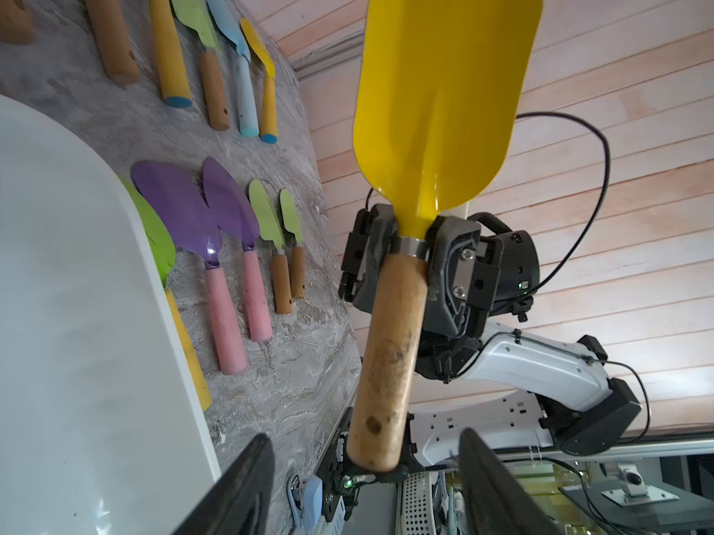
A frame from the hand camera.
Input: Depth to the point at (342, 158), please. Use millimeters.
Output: about 780 mm
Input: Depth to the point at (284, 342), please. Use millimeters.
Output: about 435 mm
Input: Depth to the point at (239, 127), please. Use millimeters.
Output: about 426 mm
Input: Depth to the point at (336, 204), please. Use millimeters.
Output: about 801 mm
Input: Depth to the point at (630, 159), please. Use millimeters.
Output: about 624 mm
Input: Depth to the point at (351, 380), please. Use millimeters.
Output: about 660 mm
